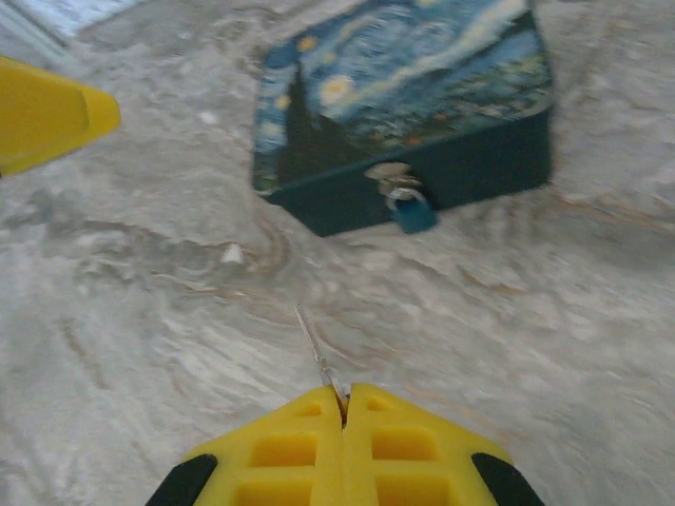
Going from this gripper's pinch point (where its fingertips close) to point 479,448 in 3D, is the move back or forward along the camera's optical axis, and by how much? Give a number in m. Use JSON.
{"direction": "back", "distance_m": 0.029}

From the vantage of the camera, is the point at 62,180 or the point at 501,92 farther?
the point at 62,180

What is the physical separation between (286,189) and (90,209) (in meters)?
0.356

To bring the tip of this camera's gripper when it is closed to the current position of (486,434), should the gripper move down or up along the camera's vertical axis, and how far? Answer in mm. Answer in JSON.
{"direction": "down", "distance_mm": 60}

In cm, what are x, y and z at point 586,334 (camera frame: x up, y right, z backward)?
(-4.2, 12.7, -21.0)

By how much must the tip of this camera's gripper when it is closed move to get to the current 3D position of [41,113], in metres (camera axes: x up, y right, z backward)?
(0.081, -0.097, -0.038)

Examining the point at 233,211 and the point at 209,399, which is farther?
the point at 233,211

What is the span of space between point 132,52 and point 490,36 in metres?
0.561

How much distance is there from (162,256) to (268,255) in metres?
0.126

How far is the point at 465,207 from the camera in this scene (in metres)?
0.266

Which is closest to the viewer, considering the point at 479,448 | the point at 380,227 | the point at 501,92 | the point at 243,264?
the point at 479,448

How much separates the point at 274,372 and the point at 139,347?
0.148m

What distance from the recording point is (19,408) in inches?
15.98

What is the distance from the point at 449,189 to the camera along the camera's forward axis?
246 millimetres

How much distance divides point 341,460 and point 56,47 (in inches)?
37.79

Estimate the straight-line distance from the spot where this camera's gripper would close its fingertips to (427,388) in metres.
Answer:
0.158

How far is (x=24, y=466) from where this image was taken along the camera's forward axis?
37.1cm

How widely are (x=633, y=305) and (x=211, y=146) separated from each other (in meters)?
0.374

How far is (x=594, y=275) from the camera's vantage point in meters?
0.218

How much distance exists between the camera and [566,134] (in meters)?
0.253

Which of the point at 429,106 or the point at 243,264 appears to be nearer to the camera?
the point at 429,106

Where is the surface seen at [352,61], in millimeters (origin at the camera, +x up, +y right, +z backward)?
(119, 9, -253)

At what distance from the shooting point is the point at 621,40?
259mm

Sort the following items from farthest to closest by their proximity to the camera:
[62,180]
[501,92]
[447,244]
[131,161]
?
[62,180]
[131,161]
[447,244]
[501,92]

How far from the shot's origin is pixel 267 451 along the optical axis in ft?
0.239

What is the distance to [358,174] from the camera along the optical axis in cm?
23.0

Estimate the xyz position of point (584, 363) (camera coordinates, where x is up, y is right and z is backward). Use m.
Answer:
(-0.055, 0.124, -0.206)
